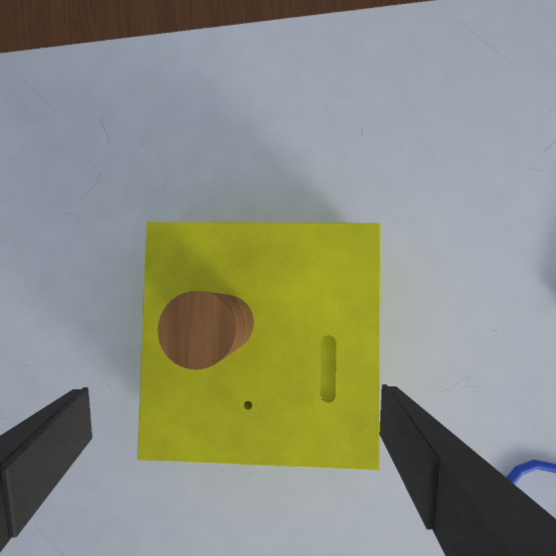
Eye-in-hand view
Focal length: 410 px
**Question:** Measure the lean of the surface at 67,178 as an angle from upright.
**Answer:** roughly 90 deg

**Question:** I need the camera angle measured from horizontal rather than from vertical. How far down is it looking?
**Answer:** roughly 85 deg

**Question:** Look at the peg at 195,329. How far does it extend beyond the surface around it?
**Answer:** roughly 6 cm

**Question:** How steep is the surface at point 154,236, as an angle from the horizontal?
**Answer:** roughly 0 deg

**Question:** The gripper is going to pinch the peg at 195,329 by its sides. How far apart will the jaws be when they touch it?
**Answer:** roughly 3 cm

